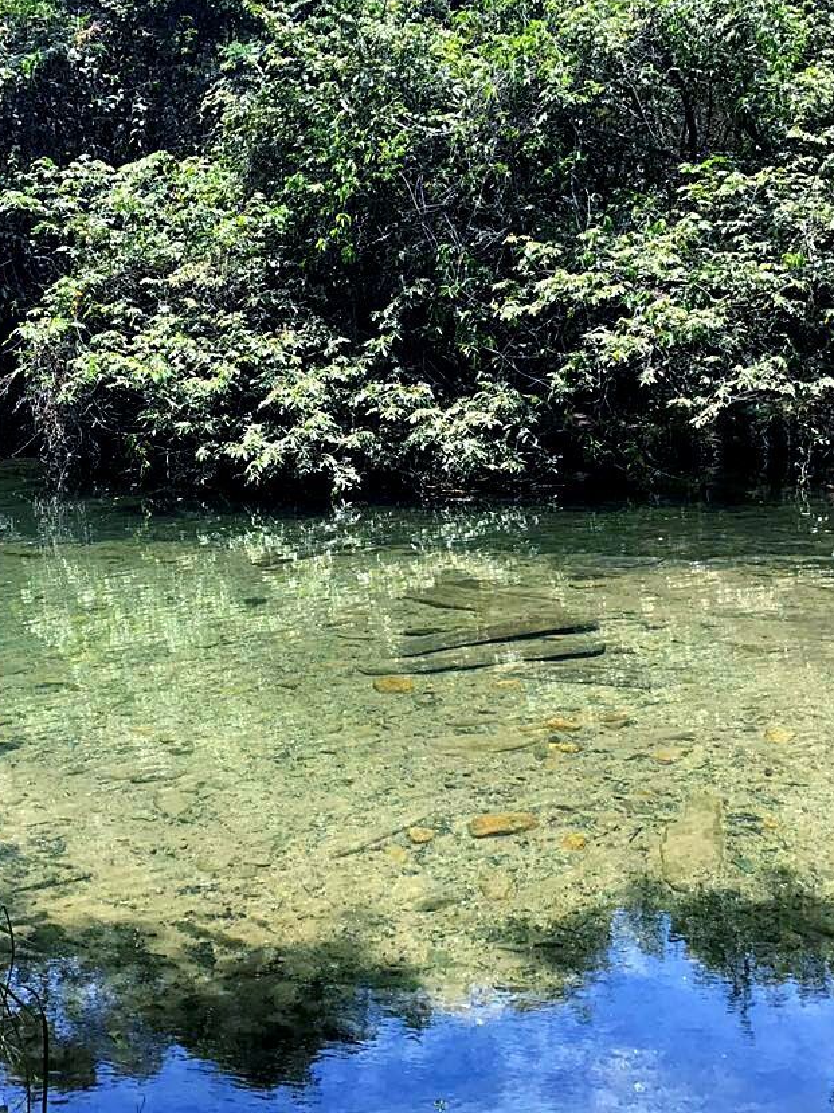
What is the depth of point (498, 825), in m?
4.828
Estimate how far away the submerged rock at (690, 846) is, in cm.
459.8
